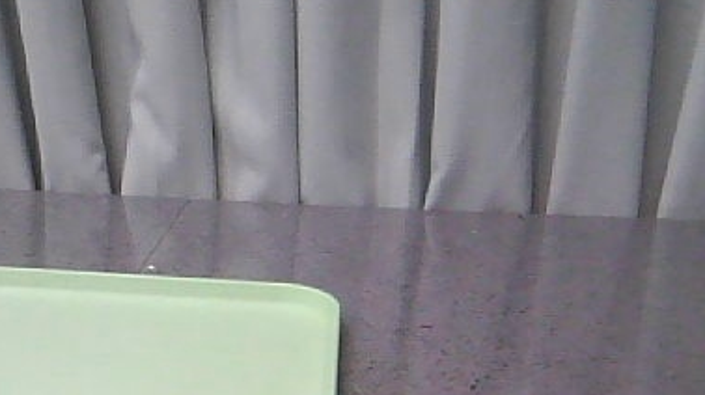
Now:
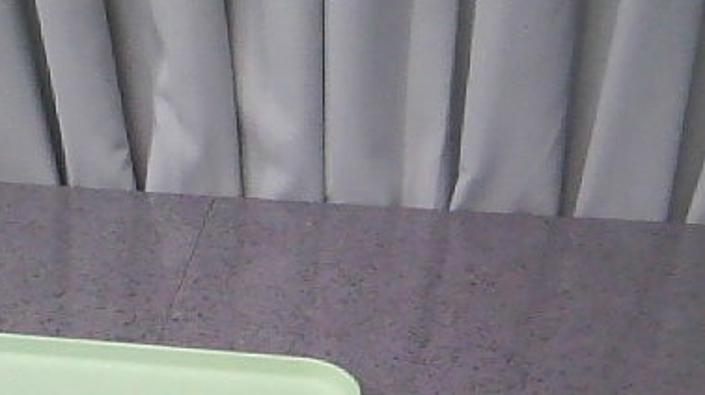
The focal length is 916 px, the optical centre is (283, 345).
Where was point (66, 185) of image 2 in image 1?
[40, 190]
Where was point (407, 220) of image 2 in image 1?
[381, 218]
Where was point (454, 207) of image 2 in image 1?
[427, 207]
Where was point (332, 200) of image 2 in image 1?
[307, 201]
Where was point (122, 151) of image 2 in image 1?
[98, 155]
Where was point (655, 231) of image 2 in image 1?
[628, 226]
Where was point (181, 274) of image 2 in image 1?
[155, 245]
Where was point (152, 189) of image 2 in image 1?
[126, 192]
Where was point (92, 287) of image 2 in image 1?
[63, 252]
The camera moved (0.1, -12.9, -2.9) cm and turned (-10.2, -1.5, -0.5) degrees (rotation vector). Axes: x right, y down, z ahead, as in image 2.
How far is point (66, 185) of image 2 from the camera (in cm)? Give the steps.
Same point in image 1: (40, 190)
Lens distortion: small
Without the rotation = (40, 190) rotated by (10.2, 1.5, 0.5) degrees = (57, 15)
Disparity in y = 15 - 185 = -170 px
Pixels from centre = 15 - 345 = -330 px
Depth = (focal length * move down - pixels from centre * move ahead) / disparity = (916 * (-12.9) - (-330) * (-2.9)) / (-170) = (-11816.4 - 957) / (-170) = -12773.4 / (-170) = 75.1 cm
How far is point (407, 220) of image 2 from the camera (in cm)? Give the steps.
Same point in image 1: (381, 218)
Lens distortion: small
Without the rotation = (381, 218) rotated by (10.2, 1.5, 0.5) degrees = (412, 46)
Disparity in y = 46 - 220 = -174 px
Pixels from centre = 46 - 345 = -299 px
Depth = (focal length * move down - pixels from centre * move ahead) / disparity = (916 * (-12.9) - (-299) * (-2.9)) / (-174) = (-11816.4 - 867.1) / (-174) = -12683.5 / (-174) = 72.9 cm
